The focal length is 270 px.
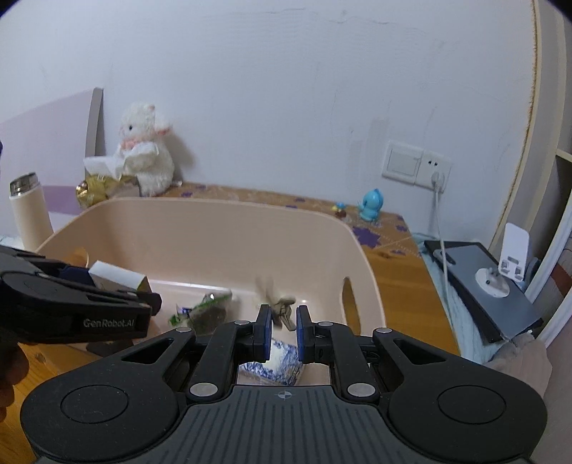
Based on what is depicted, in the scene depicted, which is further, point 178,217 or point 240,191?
point 240,191

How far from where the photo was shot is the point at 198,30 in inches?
17.45

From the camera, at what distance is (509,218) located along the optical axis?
55.1 cm

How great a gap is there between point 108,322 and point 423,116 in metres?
0.652

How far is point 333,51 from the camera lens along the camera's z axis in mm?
452

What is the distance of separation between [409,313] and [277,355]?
0.669 feet

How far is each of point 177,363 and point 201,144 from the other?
2.088 feet

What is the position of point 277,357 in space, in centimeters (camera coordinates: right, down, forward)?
(-0.8, 9.8, 23.3)

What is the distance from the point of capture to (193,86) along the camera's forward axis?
52.5cm

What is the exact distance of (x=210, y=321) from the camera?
236 mm

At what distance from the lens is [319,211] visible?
0.576 metres

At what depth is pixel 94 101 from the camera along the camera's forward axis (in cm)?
51.7

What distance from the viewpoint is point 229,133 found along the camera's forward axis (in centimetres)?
58.3

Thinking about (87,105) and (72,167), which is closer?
(87,105)

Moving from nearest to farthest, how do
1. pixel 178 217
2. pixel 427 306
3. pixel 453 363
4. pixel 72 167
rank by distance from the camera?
pixel 453 363 < pixel 178 217 < pixel 427 306 < pixel 72 167

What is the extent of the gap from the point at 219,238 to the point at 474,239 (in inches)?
27.47

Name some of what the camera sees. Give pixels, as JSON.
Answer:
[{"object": "blurred hair clip", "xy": [281, 309]}]

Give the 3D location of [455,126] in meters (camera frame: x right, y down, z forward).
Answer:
(0.399, -0.293, 0.487)
